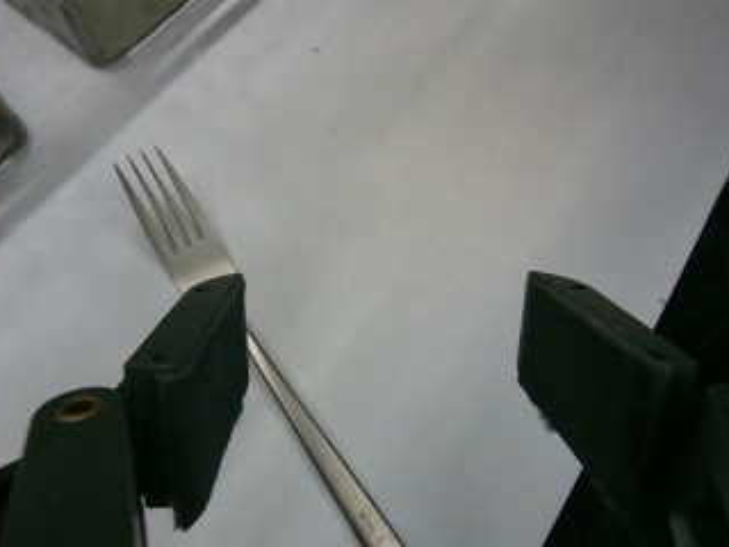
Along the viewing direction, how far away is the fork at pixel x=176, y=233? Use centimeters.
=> 19.5 centimeters
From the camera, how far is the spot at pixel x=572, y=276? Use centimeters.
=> 22.6 centimeters
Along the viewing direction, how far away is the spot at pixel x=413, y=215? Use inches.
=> 8.6 inches
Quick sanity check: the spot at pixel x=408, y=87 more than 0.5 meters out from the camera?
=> no
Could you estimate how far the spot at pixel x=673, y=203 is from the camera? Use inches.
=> 9.8 inches
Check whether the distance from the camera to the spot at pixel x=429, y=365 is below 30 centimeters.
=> yes
